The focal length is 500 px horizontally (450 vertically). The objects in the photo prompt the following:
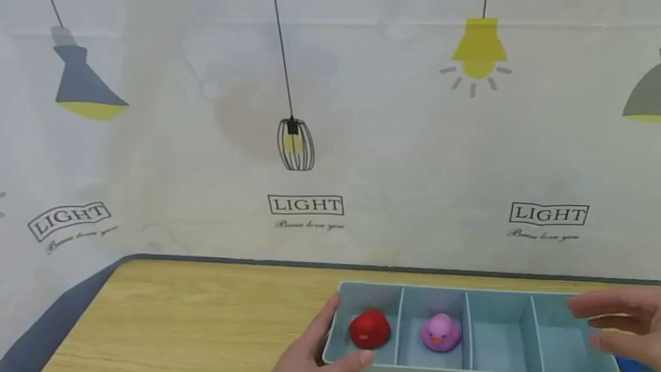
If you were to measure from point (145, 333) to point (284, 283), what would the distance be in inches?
6.84

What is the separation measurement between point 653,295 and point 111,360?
0.569 metres

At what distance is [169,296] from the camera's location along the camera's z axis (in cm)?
66.2

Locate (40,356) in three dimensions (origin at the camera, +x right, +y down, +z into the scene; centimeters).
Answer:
(-32.9, 21.8, 60.4)

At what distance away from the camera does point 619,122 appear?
1.623 ft

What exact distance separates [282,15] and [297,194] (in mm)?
223

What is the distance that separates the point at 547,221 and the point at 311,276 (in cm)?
31.2

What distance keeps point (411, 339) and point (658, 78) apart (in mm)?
403

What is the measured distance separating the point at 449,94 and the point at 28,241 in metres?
0.509

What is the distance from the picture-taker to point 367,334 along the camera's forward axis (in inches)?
21.31

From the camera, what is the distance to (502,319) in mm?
564

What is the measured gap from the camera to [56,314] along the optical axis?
65.2 centimetres

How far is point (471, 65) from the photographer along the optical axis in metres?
0.486

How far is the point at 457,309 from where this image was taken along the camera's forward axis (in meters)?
0.568

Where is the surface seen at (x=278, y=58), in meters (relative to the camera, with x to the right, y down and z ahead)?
(-0.049, -0.138, 0.519)

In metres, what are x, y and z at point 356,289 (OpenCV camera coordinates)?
(0.031, 0.134, 0.577)

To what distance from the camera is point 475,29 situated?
466 mm

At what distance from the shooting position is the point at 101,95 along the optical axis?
21.62 inches
